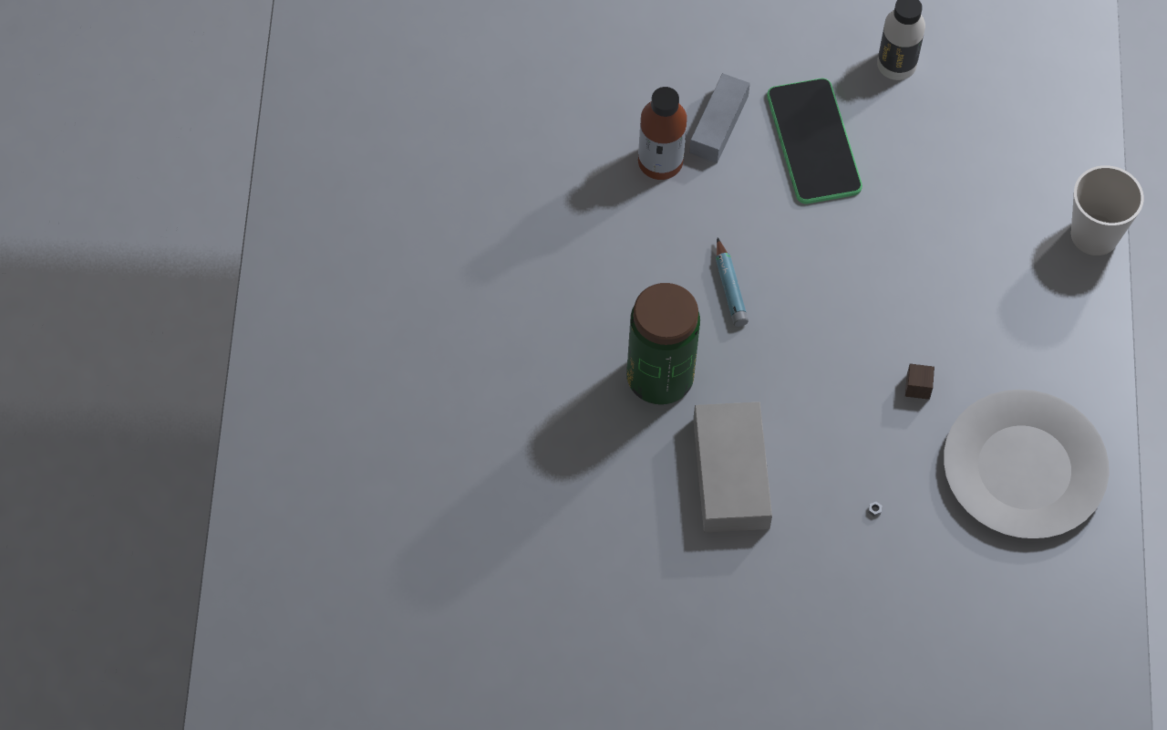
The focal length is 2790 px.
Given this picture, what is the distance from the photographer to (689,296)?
2.86 metres

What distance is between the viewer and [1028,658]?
283.9 cm

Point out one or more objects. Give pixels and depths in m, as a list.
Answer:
- block (919, 381): 2.955 m
- bottle (662, 135): 3.019 m

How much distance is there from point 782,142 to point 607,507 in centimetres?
48.8

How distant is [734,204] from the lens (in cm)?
308.4

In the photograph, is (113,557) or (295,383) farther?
(113,557)

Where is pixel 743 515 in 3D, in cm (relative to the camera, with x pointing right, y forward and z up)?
(16.5, 287.1, -15.4)

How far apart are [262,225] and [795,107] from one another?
0.61m

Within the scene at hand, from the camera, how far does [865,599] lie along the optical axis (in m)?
2.87

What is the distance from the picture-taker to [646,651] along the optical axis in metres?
2.83

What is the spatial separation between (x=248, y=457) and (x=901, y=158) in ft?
2.63

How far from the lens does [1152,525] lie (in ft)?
12.54

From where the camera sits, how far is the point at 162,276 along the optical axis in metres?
3.98

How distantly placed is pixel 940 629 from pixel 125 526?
1.36 m

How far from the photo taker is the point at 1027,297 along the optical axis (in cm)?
303.6

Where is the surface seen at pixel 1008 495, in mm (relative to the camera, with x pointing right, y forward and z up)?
(445, 2920, -137)

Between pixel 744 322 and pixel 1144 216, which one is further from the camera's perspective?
pixel 1144 216

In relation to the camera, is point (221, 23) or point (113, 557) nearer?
point (113, 557)
